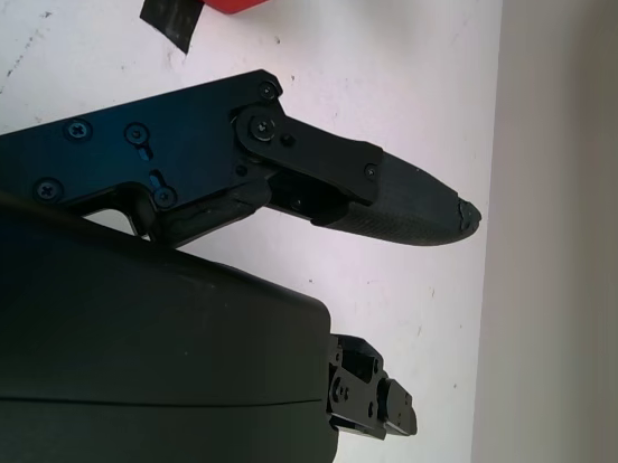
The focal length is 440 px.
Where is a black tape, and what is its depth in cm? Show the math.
Pixel: (169, 9)
Endpoints: (145, 2), (195, 28)
Size in the image = √((195 − 145)² + (28 − 2)²) = 56 px
Real size ≈ 2.9 cm
Distance = focal length × real size / size in the image = 440 × 2.9 / 56 = 22.8 cm
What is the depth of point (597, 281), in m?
0.722
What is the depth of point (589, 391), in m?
0.665
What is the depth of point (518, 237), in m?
0.798
